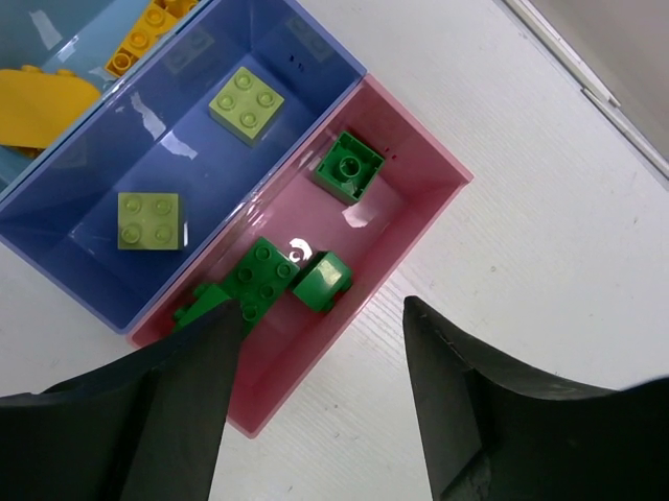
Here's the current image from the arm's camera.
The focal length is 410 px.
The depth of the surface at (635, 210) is 12.4 inches.
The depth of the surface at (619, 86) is 12.8 inches.
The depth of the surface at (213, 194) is 9.9 inches.
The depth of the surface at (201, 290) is 8.3 inches.
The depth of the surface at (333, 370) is 10.6 inches.
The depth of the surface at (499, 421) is 2.5 inches.
